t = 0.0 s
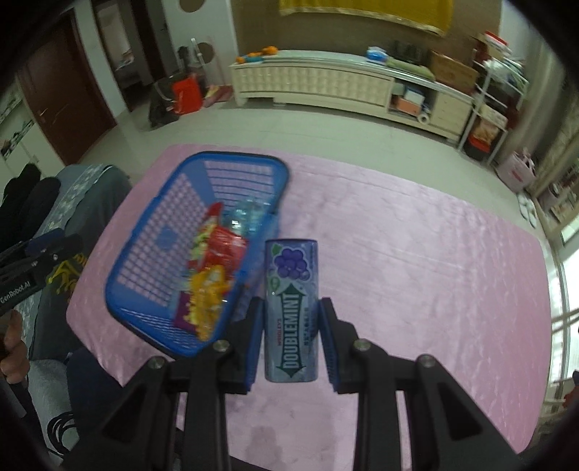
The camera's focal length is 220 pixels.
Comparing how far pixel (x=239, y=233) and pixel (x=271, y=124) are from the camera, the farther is pixel (x=271, y=124).
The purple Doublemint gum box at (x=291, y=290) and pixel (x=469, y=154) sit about 1.738 m from each other.
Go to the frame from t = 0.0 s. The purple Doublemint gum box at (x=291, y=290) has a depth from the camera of 0.109 m.
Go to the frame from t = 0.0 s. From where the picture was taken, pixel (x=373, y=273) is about 0.328 m away.
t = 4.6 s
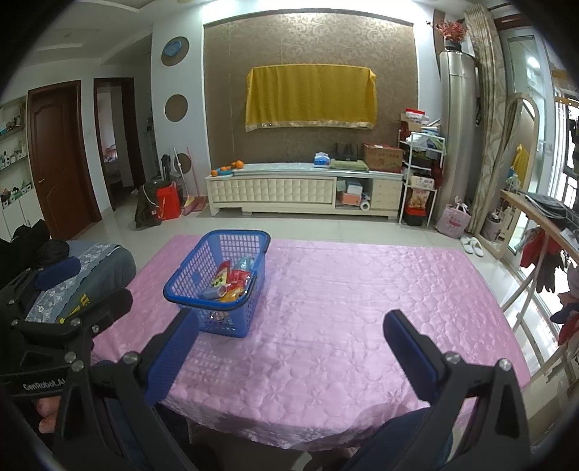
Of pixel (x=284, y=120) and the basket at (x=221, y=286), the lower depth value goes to the basket at (x=221, y=286).
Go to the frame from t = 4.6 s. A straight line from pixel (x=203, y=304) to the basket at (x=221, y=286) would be 0.139 m long.
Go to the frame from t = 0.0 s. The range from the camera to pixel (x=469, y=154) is 1.091 m.
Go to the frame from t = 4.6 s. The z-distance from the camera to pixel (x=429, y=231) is 1.646 m.
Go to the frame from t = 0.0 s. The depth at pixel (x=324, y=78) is 1.122 m.
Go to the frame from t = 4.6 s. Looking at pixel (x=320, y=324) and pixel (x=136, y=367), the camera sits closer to pixel (x=136, y=367).
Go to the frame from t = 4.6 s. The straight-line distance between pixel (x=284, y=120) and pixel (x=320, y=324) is 1.777 m.
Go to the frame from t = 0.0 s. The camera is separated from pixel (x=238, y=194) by 0.341 m.
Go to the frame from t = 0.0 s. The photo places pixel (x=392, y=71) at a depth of 0.915 m.
